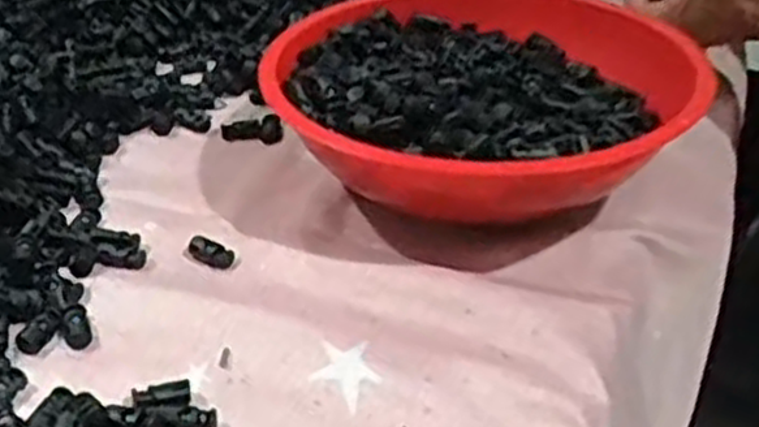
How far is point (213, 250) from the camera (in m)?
0.536
